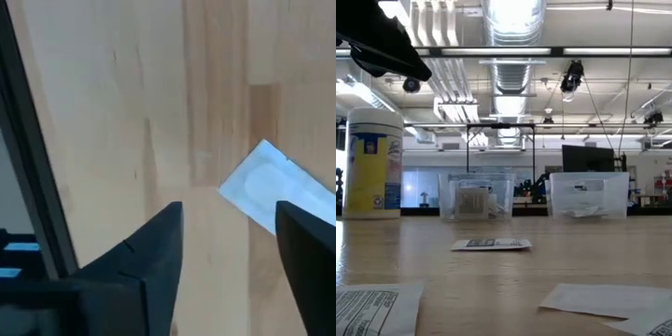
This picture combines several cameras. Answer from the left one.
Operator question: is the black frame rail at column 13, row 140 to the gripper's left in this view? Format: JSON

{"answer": true}

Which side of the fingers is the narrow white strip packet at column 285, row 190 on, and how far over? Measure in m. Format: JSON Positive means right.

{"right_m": 0.026}

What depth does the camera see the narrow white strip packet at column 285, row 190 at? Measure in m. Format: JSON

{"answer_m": 0.142}

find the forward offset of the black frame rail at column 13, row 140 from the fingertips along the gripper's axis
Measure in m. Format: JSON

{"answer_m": 0.042}

